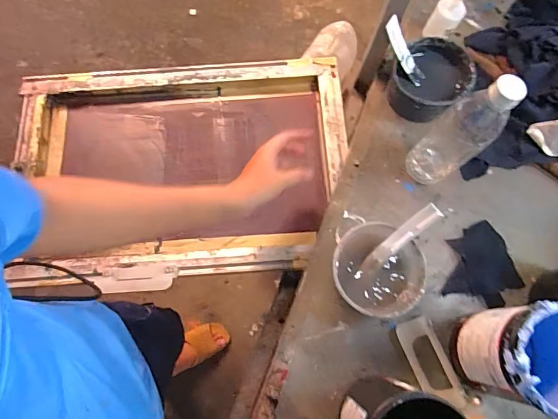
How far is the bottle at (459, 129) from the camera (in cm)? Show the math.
Endpoints: (410, 177), (524, 81)
Physical size ≈ 18.9 cm
Apparent size = √((524 − 410)² + (177 − 81)²) = 149 px
Focal length ≈ 410 px
Distance from the camera = focal length × physical size ÷ apparent size = 410 × 18.9 ÷ 149 = 52.0 cm
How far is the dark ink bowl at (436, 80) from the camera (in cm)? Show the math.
Endpoints: (388, 79), (476, 79)
Physical size ≈ 13.3 cm
Apparent size = 476 − 388 = 88 px
Distance from the camera = focal length × physical size ÷ apparent size = 410 × 13.3 ÷ 88 = 62.0 cm
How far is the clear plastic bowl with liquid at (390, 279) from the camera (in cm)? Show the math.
Endpoints: (378, 221), (378, 319)
Physical size ≈ 12.9 cm
Apparent size = 319 − 221 = 98 px
Distance from the camera = focal length × physical size ÷ apparent size = 410 × 12.9 ÷ 98 = 54.0 cm
